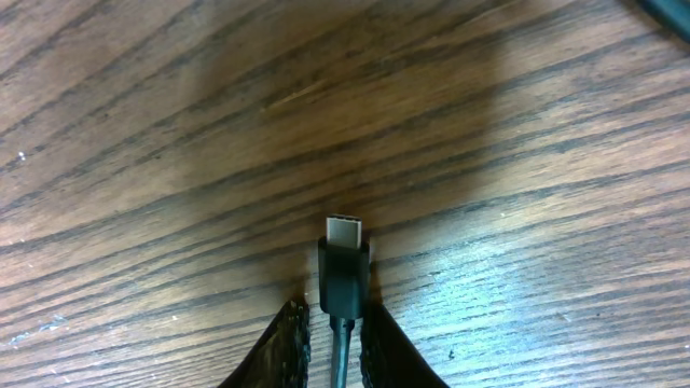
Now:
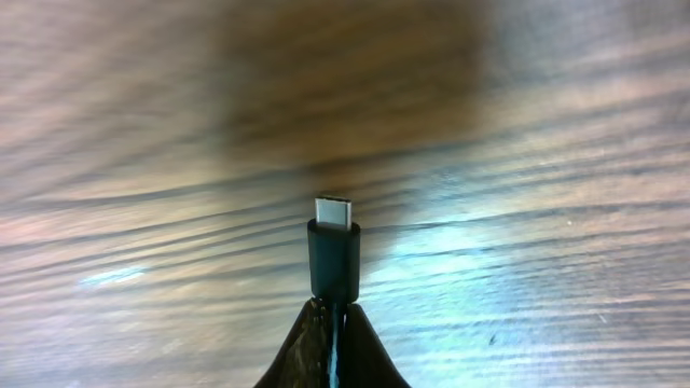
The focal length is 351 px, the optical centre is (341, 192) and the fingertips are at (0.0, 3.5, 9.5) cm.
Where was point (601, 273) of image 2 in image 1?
[551, 266]
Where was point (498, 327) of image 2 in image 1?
[455, 339]
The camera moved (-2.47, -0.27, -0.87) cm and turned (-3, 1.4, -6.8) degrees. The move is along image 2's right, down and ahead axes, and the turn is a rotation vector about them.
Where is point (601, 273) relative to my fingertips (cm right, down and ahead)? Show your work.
Match in image 1: (551, 266)
Lens distortion: small
With the camera's turn undone = (551, 266) rotated by (3, -1.4, 6.8) degrees = (528, 269)
Disparity in x = 528 - 601 = -73 px
Pixels from centre = 528 - 341 = 187 px
Depth = (focal length * move right - pixels from centre * move ahead) / disparity = (351 * (-2.47) - 187 * (-0.87)) / (-73) = (-866.97 - (-162.69)) / (-73) = -704.28 / (-73) = 9.6 cm
Right of the camera = (x - centre x) * depth / focal length = (601 - 341) * 9.6 / 351 = 7.1 cm
Down from the camera = (y - centre y) * depth / focal length = (273 - 192) * 9.6 / 351 = 2.2 cm
Offset = (right, down, depth) - fingertips = (7.1, 2.2, 9.6) - (0.0, 3.5, 9.5) = (7.1, -1.3, 0.1) cm
If I closed now, would that point be between the fingertips? no
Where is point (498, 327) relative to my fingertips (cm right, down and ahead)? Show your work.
Match in image 1: (455, 339)
Lens distortion: small
With the camera's turn undone = (455, 339) rotated by (3, -1.4, 6.8) degrees = (427, 328)
Disparity in x = 427 - 498 = -71 px
Pixels from centre = 427 - 341 = 86 px
Depth = (focal length * move right - pixels from centre * move ahead) / disparity = (351 * (-2.47) - 86 * (-0.87)) / (-71) = (-866.97 - (-74.82)) / (-71) = -792.15 / (-71) = 11.2 cm
Right of the camera = (x - centre x) * depth / focal length = (498 - 341) * 11.2 / 351 = 5.0 cm
Down from the camera = (y - centre y) * depth / focal length = (327 - 192) * 11.2 / 351 = 4.3 cm
Offset = (right, down, depth) - fingertips = (5.0, 4.3, 11.2) - (0.0, 3.5, 9.5) = (5.0, 0.8, 1.7) cm
If I closed now, would that point be between the fingertips? no
